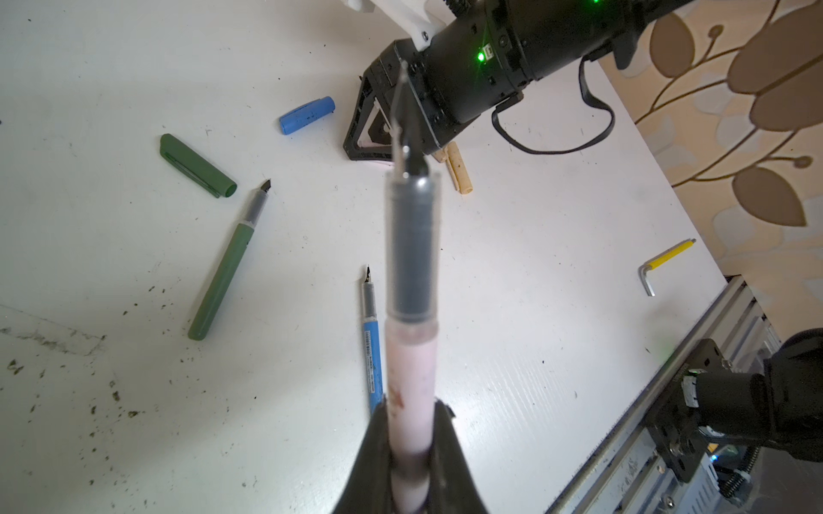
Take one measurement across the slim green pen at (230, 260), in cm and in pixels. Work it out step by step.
Actual span: about 12.1 cm
Edges: (194, 340), (267, 180)
Span in pixels = sqrt((267 - 194)^2 + (340 - 180)^2) = 176 px
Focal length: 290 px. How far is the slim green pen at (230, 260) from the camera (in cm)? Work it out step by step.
Depth = focal length * actual span / span in pixels = 290 * 12.1 / 176 = 19.9 cm
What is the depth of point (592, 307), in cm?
34.5
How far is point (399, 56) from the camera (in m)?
0.175
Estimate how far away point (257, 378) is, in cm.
19.8
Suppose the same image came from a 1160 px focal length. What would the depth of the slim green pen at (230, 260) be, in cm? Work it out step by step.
Depth = focal length * actual span / span in pixels = 1160 * 12.1 / 176 = 79.8 cm
